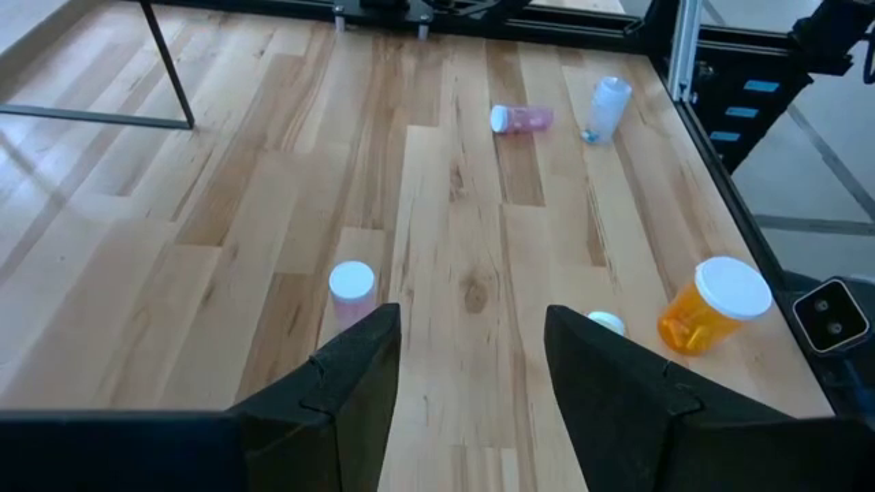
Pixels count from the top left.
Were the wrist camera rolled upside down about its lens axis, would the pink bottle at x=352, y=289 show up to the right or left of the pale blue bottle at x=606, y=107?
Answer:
right
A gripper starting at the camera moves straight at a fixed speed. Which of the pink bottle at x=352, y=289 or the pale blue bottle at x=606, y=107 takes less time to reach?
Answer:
the pink bottle
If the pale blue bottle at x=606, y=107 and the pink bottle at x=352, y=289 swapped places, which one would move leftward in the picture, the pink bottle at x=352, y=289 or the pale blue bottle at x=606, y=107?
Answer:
the pale blue bottle
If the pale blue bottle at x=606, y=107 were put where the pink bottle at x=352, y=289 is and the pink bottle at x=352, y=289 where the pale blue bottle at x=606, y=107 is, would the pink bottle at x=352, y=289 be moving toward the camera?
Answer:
no
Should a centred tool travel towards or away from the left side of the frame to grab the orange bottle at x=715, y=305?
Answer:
away from
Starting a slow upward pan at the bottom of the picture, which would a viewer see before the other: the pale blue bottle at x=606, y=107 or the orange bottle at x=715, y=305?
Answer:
the orange bottle
